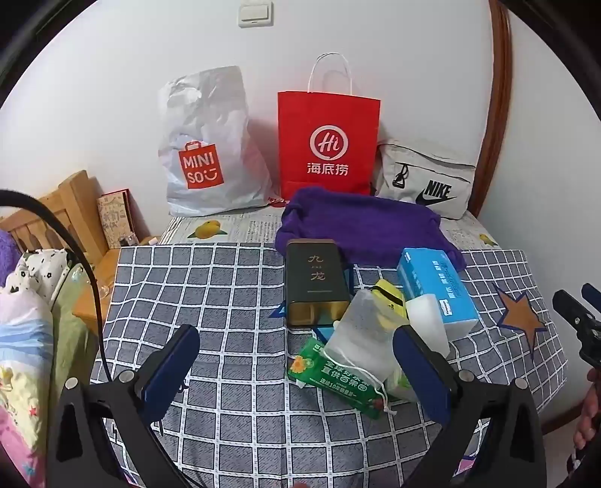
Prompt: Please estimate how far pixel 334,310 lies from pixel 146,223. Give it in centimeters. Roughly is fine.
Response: About 79 centimeters

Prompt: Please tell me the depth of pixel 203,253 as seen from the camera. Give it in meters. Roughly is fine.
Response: About 0.39 meters

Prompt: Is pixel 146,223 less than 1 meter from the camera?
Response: Yes

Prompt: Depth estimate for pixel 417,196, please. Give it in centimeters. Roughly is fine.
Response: About 52 centimeters

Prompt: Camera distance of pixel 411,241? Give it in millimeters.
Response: About 455 millimeters

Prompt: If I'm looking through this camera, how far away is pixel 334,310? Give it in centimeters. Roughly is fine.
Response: About 29 centimeters

